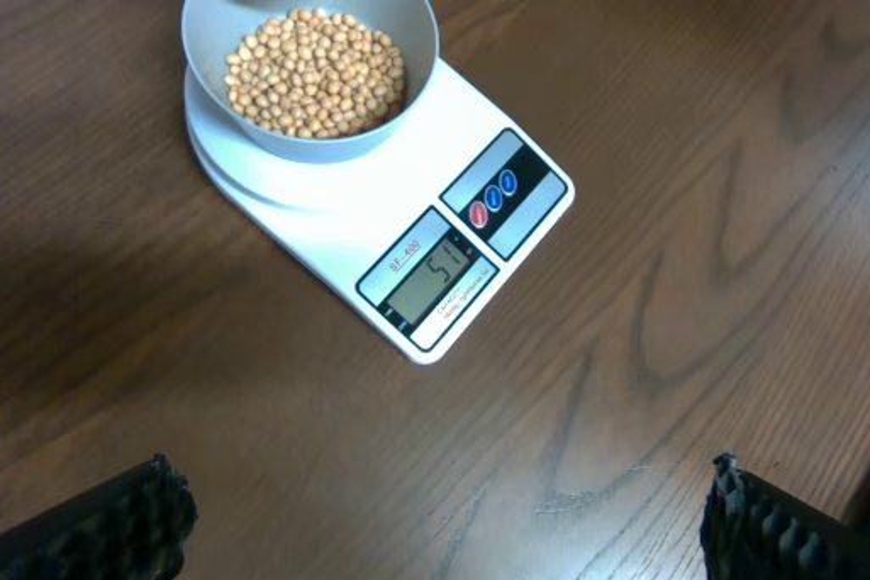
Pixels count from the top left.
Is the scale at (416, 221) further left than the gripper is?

yep

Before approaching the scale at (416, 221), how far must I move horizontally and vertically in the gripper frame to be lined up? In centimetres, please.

2.0 cm to the left / 2.3 cm down

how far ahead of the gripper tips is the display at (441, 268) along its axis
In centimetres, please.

22.2 cm

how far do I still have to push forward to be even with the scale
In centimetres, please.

23.2 cm

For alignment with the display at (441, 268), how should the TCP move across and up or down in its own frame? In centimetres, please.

0.5 cm to the left / 4.8 cm down

